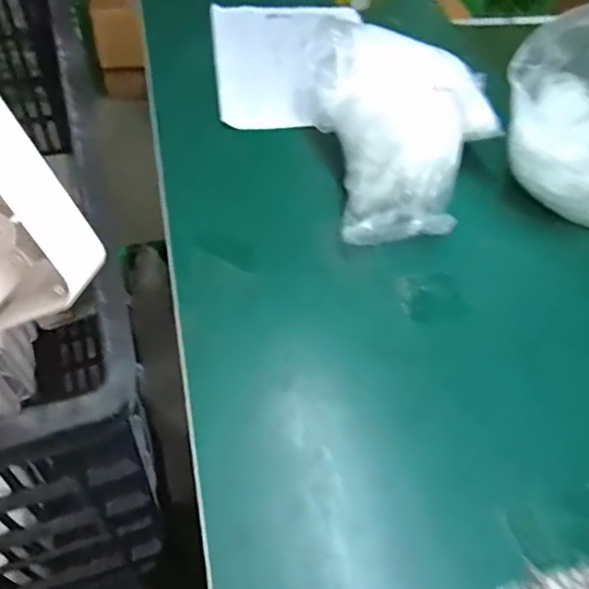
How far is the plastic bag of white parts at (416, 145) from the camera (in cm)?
52.5
